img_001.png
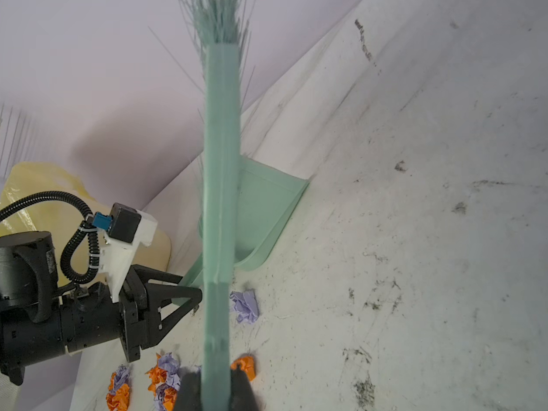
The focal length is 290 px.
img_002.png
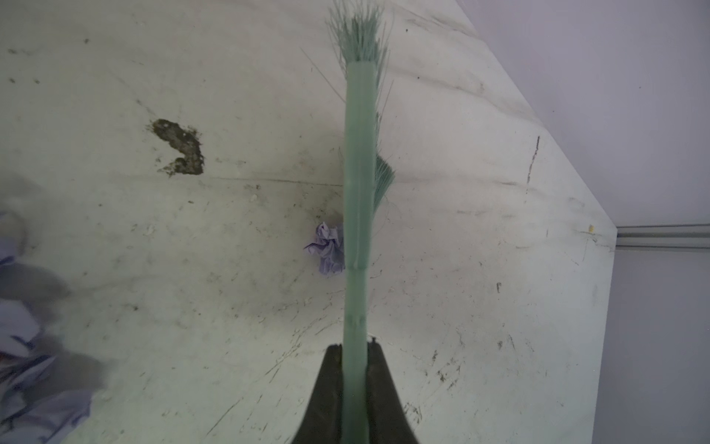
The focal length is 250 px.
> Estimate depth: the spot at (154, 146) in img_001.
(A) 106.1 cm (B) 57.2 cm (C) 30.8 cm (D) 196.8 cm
B
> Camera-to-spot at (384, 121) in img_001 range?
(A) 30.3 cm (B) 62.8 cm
A
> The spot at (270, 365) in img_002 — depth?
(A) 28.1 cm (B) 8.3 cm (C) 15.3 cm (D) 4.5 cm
C
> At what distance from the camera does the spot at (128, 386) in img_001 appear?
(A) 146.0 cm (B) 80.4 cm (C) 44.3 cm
C
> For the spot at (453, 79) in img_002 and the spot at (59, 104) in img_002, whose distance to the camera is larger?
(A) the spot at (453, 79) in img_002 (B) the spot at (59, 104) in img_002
A
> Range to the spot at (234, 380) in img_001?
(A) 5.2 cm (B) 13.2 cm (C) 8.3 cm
C
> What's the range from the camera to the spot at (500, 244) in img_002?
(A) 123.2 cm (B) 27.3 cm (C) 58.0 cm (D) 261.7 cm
B
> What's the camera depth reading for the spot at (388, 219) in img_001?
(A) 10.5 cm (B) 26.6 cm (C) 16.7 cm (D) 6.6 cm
B
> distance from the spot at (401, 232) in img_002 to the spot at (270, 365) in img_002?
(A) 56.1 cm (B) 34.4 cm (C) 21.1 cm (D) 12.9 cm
D
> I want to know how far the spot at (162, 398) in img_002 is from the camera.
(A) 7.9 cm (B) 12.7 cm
B
